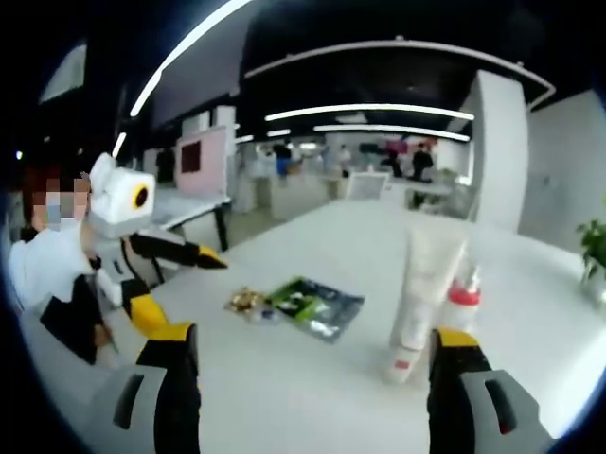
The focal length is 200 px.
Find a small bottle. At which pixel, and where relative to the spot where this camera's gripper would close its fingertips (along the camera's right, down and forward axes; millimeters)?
(401, 361), offset (79, 76, 39)

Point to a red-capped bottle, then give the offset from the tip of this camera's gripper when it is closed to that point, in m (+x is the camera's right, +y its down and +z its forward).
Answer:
(463,294), offset (0.139, 0.004, 0.030)

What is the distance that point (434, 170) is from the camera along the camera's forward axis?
3235mm

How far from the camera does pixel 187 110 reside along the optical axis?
43.3 cm

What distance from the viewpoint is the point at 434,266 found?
166 millimetres

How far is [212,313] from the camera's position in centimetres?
30.7

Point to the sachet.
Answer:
(316, 305)

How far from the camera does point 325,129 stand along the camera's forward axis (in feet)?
11.933

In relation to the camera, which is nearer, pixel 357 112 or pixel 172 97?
pixel 172 97

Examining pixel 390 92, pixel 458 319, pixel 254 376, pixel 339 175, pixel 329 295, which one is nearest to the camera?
pixel 458 319

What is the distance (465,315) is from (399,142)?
3974mm

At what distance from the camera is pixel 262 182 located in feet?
10.175

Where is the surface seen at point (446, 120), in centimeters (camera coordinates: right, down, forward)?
(252.4, -223.5, 278.8)

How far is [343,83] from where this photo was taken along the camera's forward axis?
2988mm

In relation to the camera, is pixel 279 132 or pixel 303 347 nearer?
pixel 303 347

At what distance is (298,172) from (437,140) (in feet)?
9.022

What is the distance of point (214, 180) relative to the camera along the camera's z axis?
573 mm

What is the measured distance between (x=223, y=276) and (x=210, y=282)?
0.036 m

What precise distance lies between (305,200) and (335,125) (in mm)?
1961

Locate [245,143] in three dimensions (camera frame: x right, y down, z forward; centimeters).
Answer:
(-154.5, -207.1, 394.2)

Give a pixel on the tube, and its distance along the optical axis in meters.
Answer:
(422, 282), 0.174 meters
